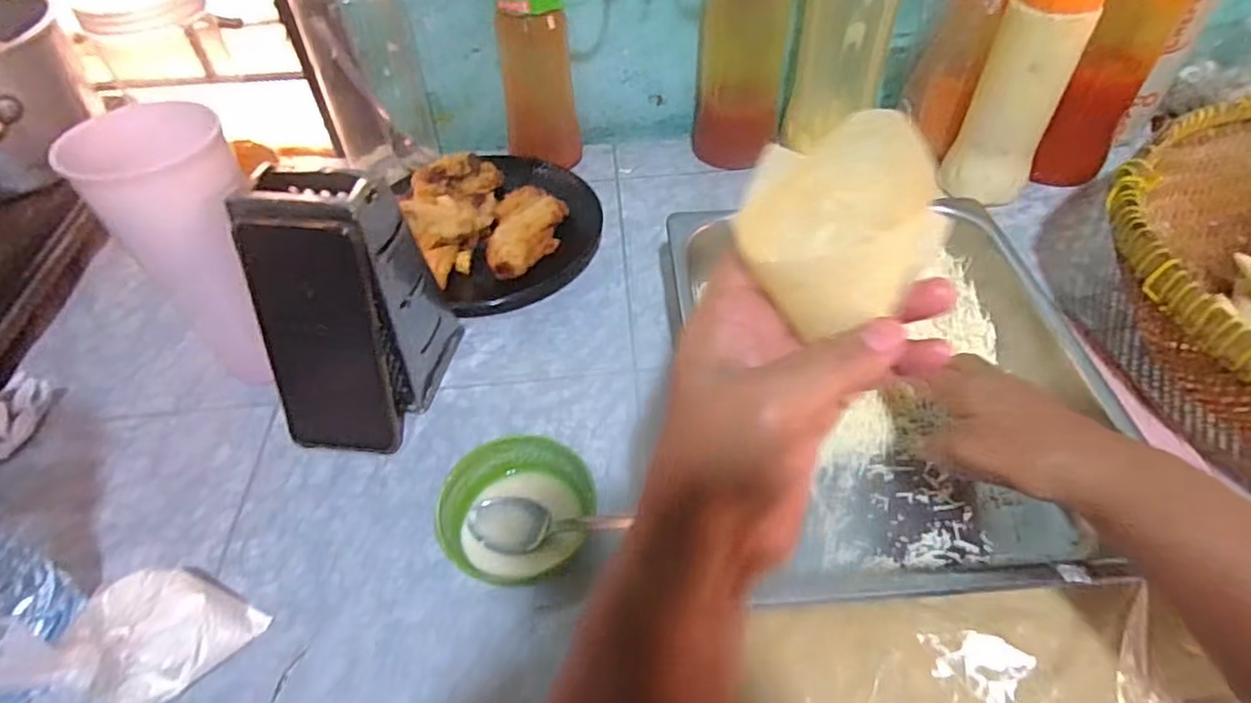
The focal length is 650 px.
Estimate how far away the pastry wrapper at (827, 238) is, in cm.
22.5
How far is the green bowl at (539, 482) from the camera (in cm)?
40.1
